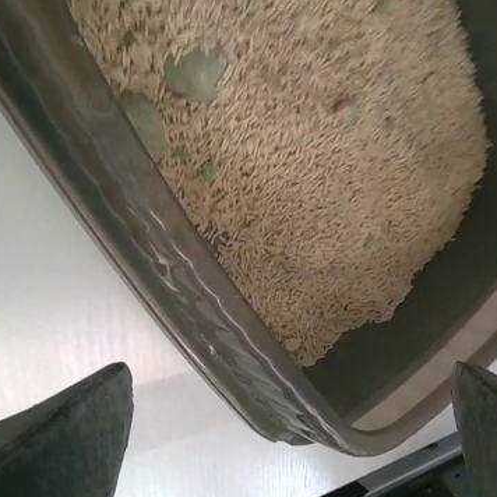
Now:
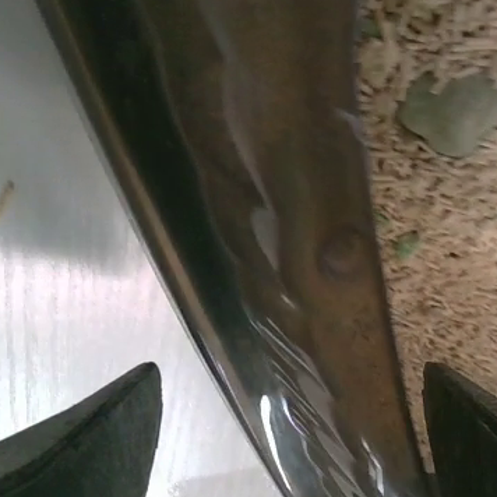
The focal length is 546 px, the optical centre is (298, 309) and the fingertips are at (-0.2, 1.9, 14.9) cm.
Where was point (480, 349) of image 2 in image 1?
[300, 247]
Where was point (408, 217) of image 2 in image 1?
[201, 150]
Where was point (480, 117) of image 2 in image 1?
[208, 73]
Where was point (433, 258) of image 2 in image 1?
[233, 179]
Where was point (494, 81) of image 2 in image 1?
[205, 52]
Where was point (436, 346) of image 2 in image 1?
[271, 254]
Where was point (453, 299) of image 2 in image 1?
[264, 211]
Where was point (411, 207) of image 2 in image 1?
[199, 142]
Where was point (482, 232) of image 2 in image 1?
[249, 150]
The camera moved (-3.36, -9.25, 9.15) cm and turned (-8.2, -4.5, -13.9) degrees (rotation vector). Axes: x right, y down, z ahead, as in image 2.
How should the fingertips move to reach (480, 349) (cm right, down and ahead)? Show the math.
Match in image 1: (300, 247)
Lens distortion: small
Without the rotation = (300, 247) rotated by (8.2, 4.5, 13.9) degrees = (368, 174)
Disparity in y = 174 - 349 = -175 px
Pixels from centre = 174 - 309 = -135 px
Depth = (focal length * move down - pixels from centre * move ahead) / disparity = (546 * (-9.25) - (-135) * 9.15) / (-175) = (-5050.5 - (-1235.25)) / (-175) = -3815.25 / (-175) = 21.8 cm
Right of the camera = (x - centre x) * depth / focal length = (480 - 298) * 21.8 / 546 = 7.3 cm
Down from the camera = (y - centre y) * depth / focal length = (349 - 309) * 21.8 / 546 = 1.6 cm
From the fingertips = (right, down, depth) - fingertips = (7.3, 1.6, 21.8) - (-0.2, 1.9, 14.9) = (7.5, -0.3, 6.9) cm
Between the fingers? no
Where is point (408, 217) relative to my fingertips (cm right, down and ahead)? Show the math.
Match in image 1: (201, 150)
Lens distortion: small
Without the rotation = (201, 150) rotated by (8.2, 4.5, 13.9) degrees = (293, 49)
Disparity in y = 49 - 217 = -168 px
Pixels from centre = 49 - 309 = -260 px
Depth = (focal length * move down - pixels from centre * move ahead) / disparity = (546 * (-9.25) - (-260) * 9.15) / (-168) = (-5050.5 - (-2379)) / (-168) = -2671.5 / (-168) = 15.9 cm
Right of the camera = (x - centre x) * depth / focal length = (408 - 298) * 15.9 / 546 = 3.2 cm
Down from the camera = (y - centre y) * depth / focal length = (217 - 309) * 15.9 / 546 = -2.7 cm
From the fingertips = (right, down, depth) - fingertips = (3.2, -2.7, 15.9) - (-0.2, 1.9, 14.9) = (3.4, -4.6, 1.0) cm
Between the fingers? no
